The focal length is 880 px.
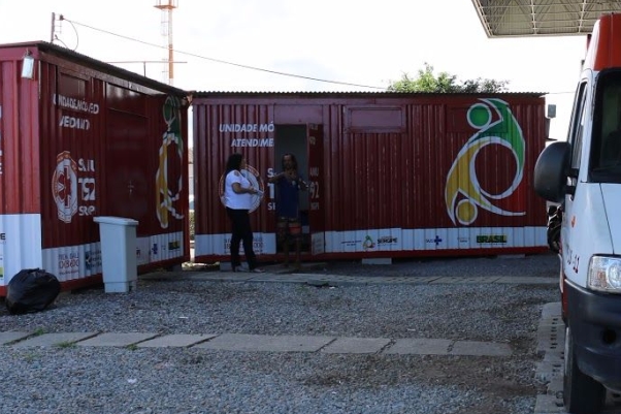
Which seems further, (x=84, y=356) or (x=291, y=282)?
(x=291, y=282)

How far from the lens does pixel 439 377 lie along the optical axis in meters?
6.92

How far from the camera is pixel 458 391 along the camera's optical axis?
21.0 ft

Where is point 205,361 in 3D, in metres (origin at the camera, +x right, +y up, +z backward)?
(-0.89, -1.35, -7.92)

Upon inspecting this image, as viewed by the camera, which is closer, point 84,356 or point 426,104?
point 84,356

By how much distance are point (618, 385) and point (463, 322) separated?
5.12 m

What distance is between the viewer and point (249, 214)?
15123 millimetres

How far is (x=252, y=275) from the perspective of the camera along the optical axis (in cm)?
1415

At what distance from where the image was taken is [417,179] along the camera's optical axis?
16062mm

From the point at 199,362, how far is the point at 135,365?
0.53 meters

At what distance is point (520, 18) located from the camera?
118 ft

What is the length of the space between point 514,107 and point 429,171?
6.55 ft

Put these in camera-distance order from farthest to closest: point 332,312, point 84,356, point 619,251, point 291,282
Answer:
point 291,282
point 332,312
point 84,356
point 619,251

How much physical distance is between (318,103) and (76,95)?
510 cm

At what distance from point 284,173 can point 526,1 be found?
70.8 ft

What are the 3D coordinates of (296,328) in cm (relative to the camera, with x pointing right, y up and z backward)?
(-13, -129, -946)

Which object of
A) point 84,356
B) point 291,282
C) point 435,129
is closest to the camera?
point 84,356

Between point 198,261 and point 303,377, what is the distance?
912cm

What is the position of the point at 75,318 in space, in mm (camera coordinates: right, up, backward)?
(-2618, -1255, -10455)

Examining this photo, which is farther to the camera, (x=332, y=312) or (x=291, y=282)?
(x=291, y=282)

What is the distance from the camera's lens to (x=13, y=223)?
11.2 m

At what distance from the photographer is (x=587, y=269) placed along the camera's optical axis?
4.46m

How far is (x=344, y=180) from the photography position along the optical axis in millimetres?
16087
